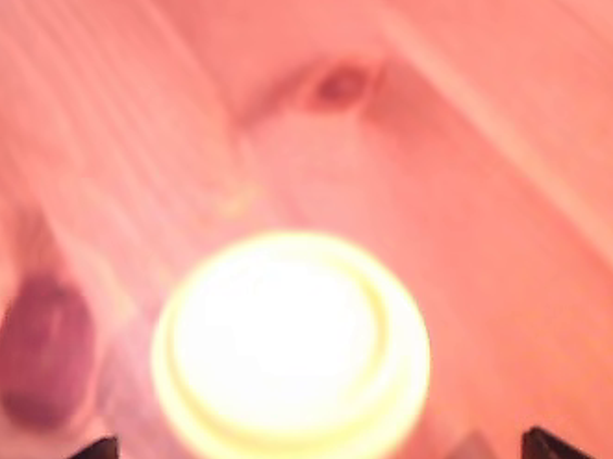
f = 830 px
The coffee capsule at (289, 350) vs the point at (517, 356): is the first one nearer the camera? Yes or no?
Yes.

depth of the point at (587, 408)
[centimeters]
14.9 cm.

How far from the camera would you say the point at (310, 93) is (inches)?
7.9 in.

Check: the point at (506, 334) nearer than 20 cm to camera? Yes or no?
Yes.

